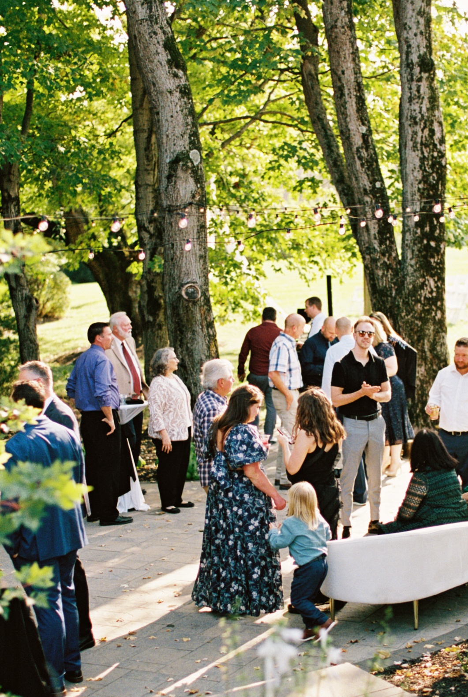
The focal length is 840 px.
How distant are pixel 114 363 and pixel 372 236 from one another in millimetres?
5388

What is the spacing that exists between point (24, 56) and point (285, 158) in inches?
207

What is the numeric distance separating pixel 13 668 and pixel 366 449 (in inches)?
174

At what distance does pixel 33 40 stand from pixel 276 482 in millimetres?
8441

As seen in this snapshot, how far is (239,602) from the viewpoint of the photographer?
326 centimetres

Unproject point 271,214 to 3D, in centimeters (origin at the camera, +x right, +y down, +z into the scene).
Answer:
(81, -286, 1807)

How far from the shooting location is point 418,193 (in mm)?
12335

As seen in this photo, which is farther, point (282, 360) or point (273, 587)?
point (282, 360)

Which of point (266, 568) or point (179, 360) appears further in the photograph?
point (179, 360)

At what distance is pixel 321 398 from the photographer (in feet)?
20.3

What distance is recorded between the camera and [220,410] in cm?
688

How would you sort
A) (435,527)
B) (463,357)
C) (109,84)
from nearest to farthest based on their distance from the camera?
(435,527), (463,357), (109,84)

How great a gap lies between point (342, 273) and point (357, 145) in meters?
8.08

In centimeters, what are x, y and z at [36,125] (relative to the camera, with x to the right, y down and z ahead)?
(-374, -422, 1624)

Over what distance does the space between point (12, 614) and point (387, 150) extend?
14.1m

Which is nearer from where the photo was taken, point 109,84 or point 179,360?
point 179,360

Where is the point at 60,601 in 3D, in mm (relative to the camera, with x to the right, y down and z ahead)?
(-1016, 1483, 4867)

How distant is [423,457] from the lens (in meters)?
6.14

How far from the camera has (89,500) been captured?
8.89 m

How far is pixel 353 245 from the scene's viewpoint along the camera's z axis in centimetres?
1649

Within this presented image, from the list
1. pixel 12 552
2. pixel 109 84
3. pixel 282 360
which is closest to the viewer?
pixel 12 552

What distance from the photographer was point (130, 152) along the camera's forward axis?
1992 cm

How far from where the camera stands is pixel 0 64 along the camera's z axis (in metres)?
12.9
